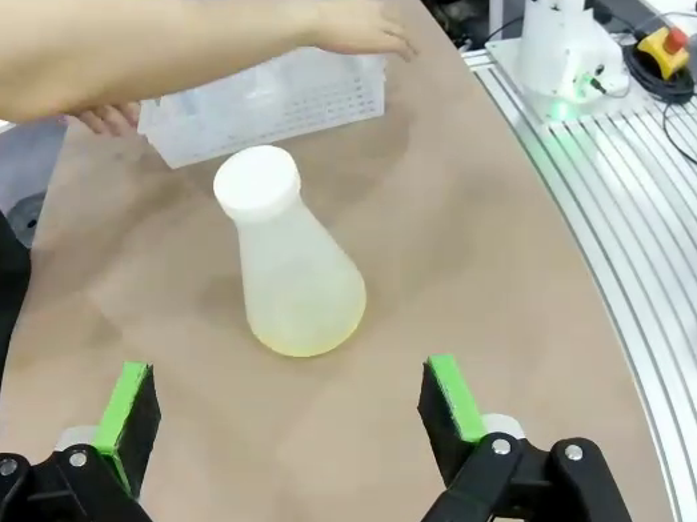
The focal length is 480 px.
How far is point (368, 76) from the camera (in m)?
0.50
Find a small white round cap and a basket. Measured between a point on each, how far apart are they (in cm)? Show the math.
Small white round cap: pixel (256, 184), depth ~ 27.9 cm
Basket: pixel (307, 91), depth ~ 50.0 cm
Difference in the image plane ~ 13.1 cm
Depth difference = 50.0 - 27.9 = 22.1 cm
Straight-line distance = sqrt(difference in the image plane**2 + depth difference**2) = sqrt(13.1**2 + 22.1**2) = 25.7 cm
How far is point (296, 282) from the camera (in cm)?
32.4
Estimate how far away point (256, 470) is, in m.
0.34
